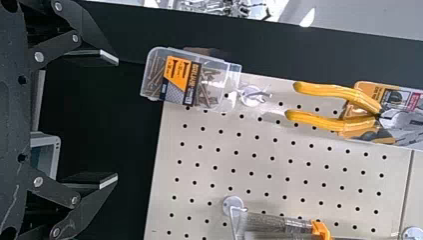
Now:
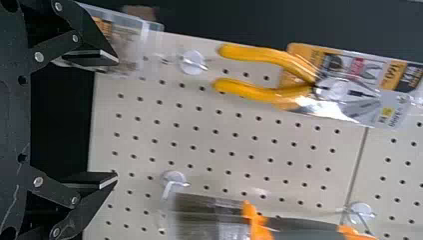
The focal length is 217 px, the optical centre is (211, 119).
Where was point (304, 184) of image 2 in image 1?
[357, 208]
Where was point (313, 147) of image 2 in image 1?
[363, 172]
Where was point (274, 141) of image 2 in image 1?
[327, 167]
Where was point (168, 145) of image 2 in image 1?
[227, 171]
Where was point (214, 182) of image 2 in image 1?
[271, 207]
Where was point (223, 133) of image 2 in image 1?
[280, 159]
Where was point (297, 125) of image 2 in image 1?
[347, 152]
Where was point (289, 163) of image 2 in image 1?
[341, 187]
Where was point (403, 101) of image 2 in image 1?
out of view
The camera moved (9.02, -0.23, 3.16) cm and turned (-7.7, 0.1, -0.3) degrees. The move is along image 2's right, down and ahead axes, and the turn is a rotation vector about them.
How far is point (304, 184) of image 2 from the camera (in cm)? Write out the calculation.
Match in image 1: (357, 208)
Lens distortion: small
With the camera's turn undone = (357, 208) rotated by (7.7, -0.1, 0.3) degrees = (350, 176)
Disparity in x = 350 - 304 = 46 px
Pixels from centre = 350 - 211 = 139 px
Depth = (focal length · move right - pixels from centre · move ahead) / disparity = (217 · 9.02 - 139 · 3.16) / 46 = (1957.34 - 439.24) / 46 = 1518.1 / 46 = 33.0 cm
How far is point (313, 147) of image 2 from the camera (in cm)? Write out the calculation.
Match in image 1: (363, 172)
Lens distortion: small
With the camera's turn undone = (363, 172) rotated by (7.7, -0.1, 0.3) degrees = (359, 143)
Disparity in x = 359 - 313 = 46 px
Pixels from centre = 359 - 211 = 148 px
Depth = (focal length · move right - pixels from centre · move ahead) / disparity = (217 · 9.02 - 148 · 3.16) / 46 = (1957.34 - 467.68) / 46 = 1489.66 / 46 = 32.4 cm
